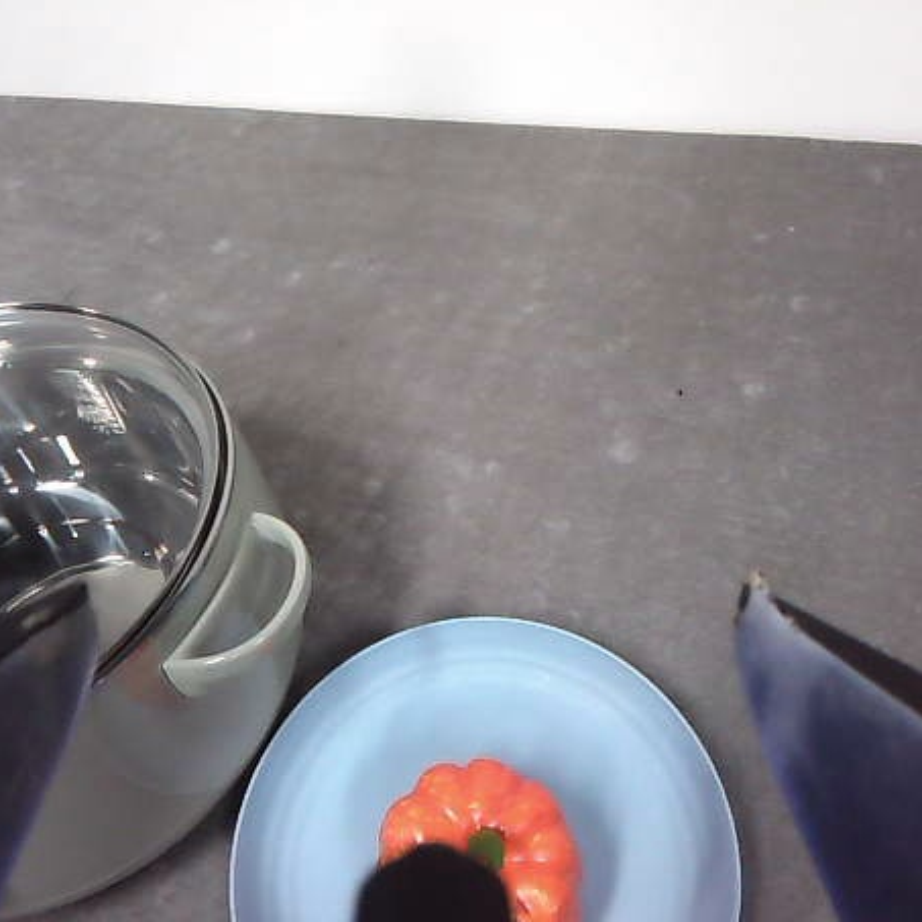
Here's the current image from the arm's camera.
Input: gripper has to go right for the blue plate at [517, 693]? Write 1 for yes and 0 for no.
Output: 1
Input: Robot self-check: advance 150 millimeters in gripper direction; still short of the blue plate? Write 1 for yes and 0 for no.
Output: 1
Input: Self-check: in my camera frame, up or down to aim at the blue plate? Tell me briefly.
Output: Down, in the camera frame.
